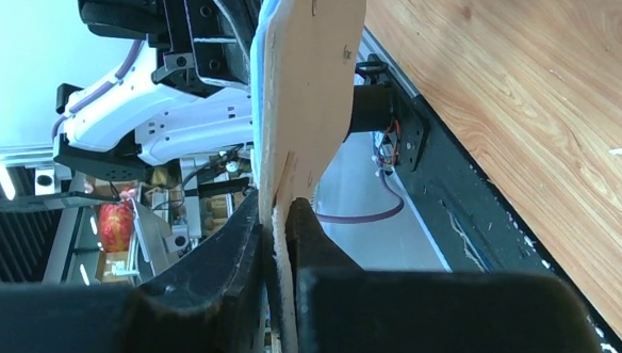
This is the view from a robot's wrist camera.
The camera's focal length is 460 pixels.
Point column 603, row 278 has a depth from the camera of 31.0 centimetres.
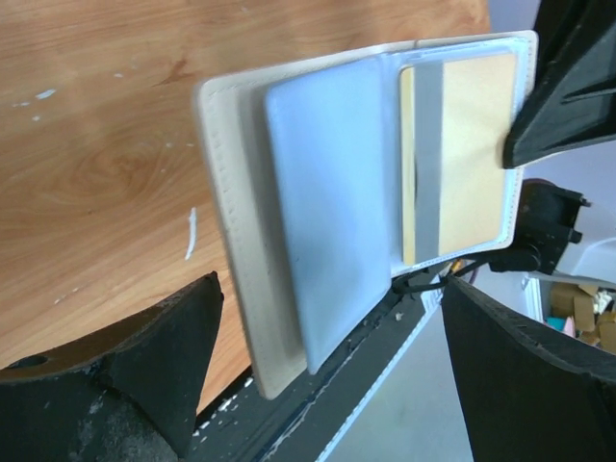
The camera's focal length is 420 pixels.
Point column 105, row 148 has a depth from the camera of 23.4 centimetres.
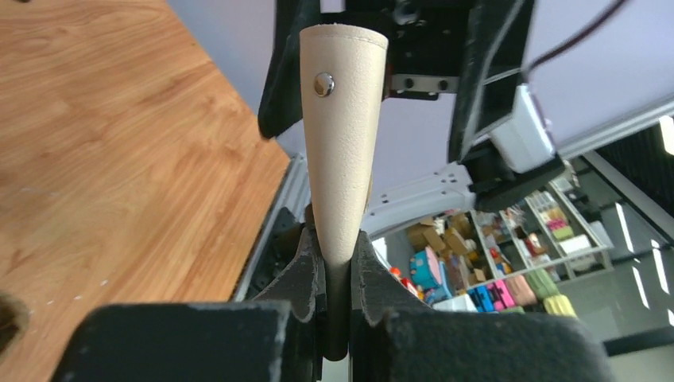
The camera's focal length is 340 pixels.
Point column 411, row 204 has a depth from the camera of 51.0 centimetres.
